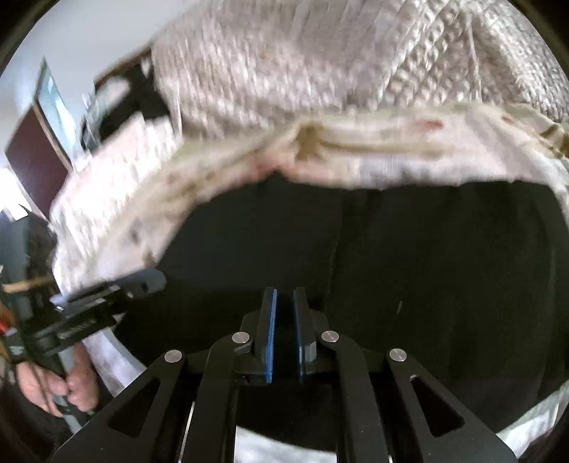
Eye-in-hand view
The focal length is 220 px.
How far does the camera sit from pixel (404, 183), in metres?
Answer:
0.170 metres
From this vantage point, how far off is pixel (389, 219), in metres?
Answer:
0.149 metres
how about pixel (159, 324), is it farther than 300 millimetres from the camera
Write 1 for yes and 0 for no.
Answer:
0
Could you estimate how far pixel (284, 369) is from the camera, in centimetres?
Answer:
10.5 centimetres
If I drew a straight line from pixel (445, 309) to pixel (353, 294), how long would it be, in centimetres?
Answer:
5.6 centimetres
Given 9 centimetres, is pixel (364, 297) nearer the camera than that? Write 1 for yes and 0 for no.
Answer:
0
